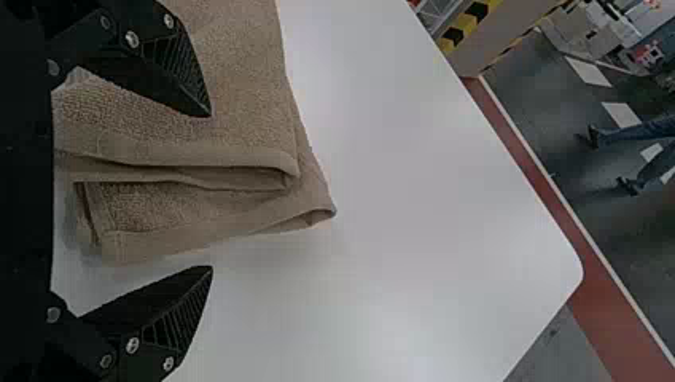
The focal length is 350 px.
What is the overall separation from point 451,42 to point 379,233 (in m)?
2.293

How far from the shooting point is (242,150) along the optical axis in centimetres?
23.1

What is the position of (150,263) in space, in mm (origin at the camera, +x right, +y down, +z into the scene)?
(-112, 43, 200)

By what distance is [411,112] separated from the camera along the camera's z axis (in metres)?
0.437

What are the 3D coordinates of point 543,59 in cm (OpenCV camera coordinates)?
(278.1, -179.9, 474.6)

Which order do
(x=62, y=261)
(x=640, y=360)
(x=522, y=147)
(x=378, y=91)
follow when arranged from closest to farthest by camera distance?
(x=62, y=261) < (x=378, y=91) < (x=640, y=360) < (x=522, y=147)

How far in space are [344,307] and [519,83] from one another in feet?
13.304

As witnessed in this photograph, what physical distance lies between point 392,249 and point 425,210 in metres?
0.073

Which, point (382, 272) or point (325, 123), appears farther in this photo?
point (325, 123)

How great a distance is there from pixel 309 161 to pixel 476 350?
0.219m

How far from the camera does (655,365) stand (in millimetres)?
2243

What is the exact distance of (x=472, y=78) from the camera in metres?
2.951

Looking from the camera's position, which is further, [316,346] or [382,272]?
[382,272]

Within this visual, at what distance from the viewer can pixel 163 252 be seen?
0.199m

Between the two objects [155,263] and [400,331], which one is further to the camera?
[400,331]

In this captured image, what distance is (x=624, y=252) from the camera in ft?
9.418

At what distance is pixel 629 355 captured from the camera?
220.1 centimetres

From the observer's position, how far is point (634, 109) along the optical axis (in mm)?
6695

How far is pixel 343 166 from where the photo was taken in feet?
1.059

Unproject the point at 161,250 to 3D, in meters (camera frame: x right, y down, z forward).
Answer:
(-0.105, 0.035, 0.199)

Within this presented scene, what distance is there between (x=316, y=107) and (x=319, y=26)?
14.1 cm

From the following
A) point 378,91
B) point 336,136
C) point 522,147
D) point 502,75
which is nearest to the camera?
point 336,136

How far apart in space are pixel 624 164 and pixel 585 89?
1.552 meters
